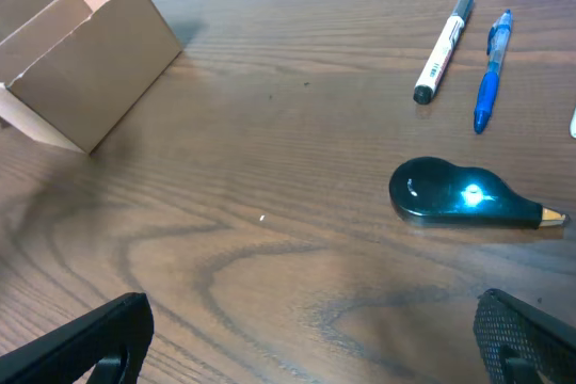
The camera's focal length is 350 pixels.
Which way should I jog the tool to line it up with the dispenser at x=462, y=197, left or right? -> Should be right.
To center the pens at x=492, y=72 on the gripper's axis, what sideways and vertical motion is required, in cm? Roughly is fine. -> The alignment correction needed for the pens at x=492, y=72 in gripper coordinates is 14 cm to the right and 4 cm up.
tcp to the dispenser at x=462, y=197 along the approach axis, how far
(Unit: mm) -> It's 113 mm.
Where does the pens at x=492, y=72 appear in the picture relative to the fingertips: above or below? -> In the picture, the pens at x=492, y=72 is above the fingertips.
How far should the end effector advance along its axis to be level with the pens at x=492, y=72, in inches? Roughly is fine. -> Roughly 8 in.
